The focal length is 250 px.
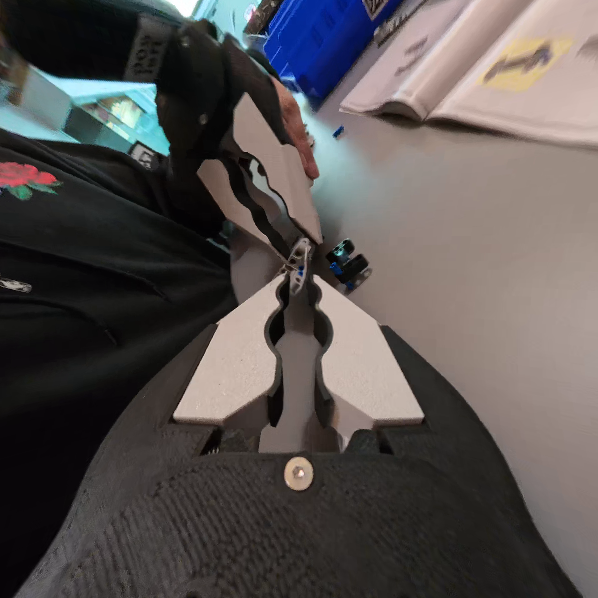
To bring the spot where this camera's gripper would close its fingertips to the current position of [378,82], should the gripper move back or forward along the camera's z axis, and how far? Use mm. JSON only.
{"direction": "forward", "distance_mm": 141}

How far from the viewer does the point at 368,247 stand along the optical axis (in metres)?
0.19

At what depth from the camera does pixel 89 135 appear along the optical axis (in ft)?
13.32

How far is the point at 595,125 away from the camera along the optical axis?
0.378 feet

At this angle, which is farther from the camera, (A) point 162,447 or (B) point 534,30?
(B) point 534,30

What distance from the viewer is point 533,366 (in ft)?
0.32

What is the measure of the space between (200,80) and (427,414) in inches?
8.64

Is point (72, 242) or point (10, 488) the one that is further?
point (72, 242)

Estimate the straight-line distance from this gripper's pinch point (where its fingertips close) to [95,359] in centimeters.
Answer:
17.1

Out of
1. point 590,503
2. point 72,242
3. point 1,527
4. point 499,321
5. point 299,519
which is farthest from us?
point 72,242

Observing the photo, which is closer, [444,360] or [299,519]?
[299,519]

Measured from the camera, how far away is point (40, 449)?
0.522ft

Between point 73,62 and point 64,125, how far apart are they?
5.59m

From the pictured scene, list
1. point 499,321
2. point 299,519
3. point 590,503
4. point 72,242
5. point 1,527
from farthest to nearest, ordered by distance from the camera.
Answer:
point 72,242 → point 1,527 → point 499,321 → point 590,503 → point 299,519

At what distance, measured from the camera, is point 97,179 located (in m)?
0.31

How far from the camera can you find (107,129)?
13.640ft

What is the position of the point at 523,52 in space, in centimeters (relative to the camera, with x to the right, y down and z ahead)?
(13.7, -15.1, 15.4)

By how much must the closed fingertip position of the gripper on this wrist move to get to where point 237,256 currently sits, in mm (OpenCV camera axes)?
(-93, -50, 228)

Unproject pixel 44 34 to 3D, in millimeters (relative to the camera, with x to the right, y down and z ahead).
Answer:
(-109, -113, 108)

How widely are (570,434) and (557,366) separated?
2.2cm

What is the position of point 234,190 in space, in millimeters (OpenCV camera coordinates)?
(-48, -80, 184)

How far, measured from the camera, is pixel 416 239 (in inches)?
6.32

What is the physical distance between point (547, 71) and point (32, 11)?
0.823 ft

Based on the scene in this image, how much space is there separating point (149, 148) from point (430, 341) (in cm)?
229.9

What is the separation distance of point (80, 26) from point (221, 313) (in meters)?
0.21

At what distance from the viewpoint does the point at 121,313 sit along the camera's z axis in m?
0.22

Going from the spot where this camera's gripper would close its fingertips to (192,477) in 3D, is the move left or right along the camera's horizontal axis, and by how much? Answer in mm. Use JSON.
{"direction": "left", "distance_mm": 21}
